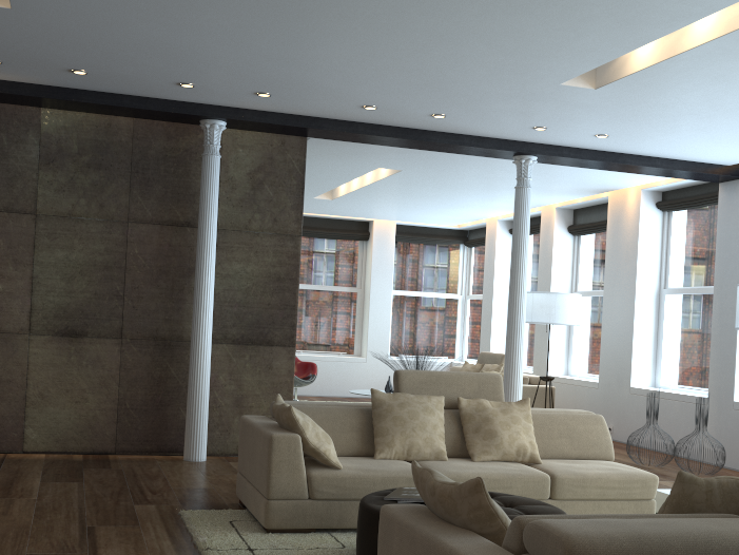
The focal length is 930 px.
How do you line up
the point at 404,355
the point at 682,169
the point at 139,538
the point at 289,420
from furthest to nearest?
1. the point at 404,355
2. the point at 682,169
3. the point at 289,420
4. the point at 139,538

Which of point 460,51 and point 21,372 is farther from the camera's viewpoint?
point 21,372

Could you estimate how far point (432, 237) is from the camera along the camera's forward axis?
16.4m

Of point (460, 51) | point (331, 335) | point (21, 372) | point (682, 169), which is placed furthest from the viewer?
point (331, 335)

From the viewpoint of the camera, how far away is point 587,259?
507 inches

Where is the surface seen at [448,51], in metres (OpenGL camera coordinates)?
(0.50, 1.43, -6.03)

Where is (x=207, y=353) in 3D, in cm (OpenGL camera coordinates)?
(-138, -65, -789)

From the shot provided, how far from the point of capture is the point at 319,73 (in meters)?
6.70

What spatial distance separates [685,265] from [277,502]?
279 inches

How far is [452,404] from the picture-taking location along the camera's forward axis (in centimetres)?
633

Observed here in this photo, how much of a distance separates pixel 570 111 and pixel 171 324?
3.78 meters

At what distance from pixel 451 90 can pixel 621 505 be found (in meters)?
3.18

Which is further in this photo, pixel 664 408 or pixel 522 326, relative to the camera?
pixel 664 408

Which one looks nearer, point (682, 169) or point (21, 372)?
point (21, 372)

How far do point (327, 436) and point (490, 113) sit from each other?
335 centimetres

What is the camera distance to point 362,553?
4492 millimetres

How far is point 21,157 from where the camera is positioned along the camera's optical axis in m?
7.78

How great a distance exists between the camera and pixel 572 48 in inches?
230

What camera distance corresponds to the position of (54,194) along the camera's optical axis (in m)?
7.84

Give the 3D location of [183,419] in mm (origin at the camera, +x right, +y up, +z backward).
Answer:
(-1626, -1243, -8105)

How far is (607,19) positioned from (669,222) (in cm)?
633

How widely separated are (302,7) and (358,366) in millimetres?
10780

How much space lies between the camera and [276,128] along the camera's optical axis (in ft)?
26.8
